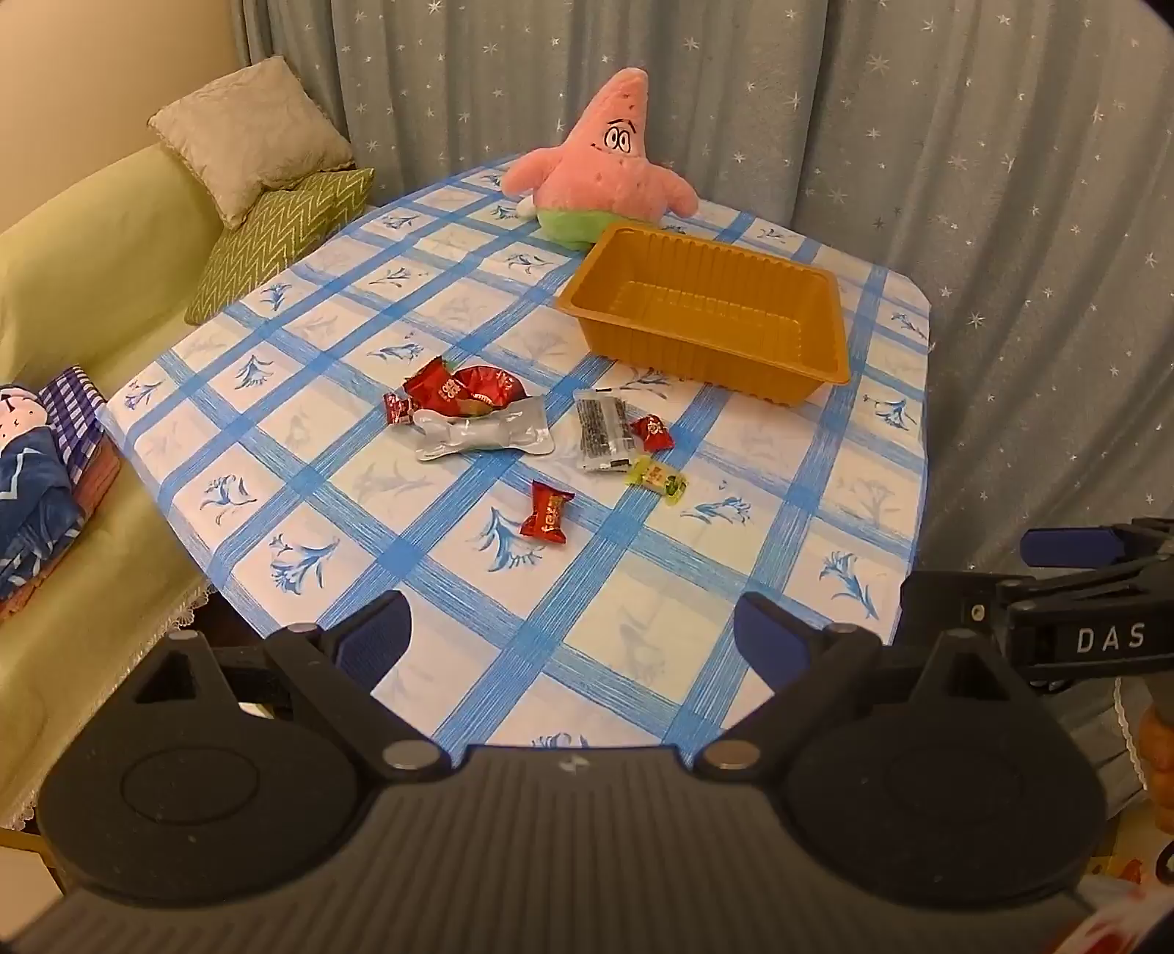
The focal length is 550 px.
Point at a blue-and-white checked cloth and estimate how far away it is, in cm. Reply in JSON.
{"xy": [660, 587], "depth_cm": 37.9}
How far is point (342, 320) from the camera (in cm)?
57.6
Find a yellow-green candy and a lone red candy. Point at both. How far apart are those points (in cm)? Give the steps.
Yellow-green candy: pixel (656, 478), depth ≈ 43.1 cm
Lone red candy: pixel (547, 514), depth ≈ 39.9 cm
Gap across the image ≈ 8.9 cm
Depth gap = 43.1 - 39.9 = 3.2 cm
Distance = sqrt(gap across the image^2 + depth gap^2) = sqrt(8.9^2 + 3.2^2) = 9.5 cm
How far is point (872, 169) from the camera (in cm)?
70.8
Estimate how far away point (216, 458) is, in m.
0.44
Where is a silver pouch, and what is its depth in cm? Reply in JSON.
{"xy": [483, 436], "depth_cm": 44.5}
